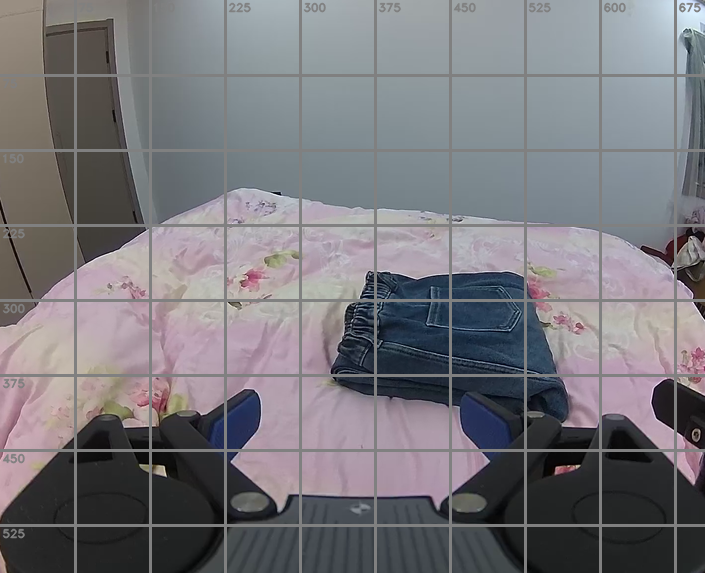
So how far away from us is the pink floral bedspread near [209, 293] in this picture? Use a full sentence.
The pink floral bedspread near [209, 293] is at a depth of 2.5 feet.
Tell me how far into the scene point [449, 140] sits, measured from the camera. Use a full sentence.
Point [449, 140] sits 6.4 feet from the camera.
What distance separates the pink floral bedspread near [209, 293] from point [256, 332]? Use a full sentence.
A straight line from the pink floral bedspread near [209, 293] to point [256, 332] would be 0.7 feet long.
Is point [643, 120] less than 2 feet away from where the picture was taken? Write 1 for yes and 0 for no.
0
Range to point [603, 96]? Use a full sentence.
The depth of point [603, 96] is 4.8 feet.
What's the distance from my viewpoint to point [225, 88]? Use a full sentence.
The camera is separated from point [225, 88] by 7.2 feet.
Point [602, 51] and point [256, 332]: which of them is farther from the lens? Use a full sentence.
Between point [602, 51] and point [256, 332], the greater distance from the camera belongs to point [602, 51].
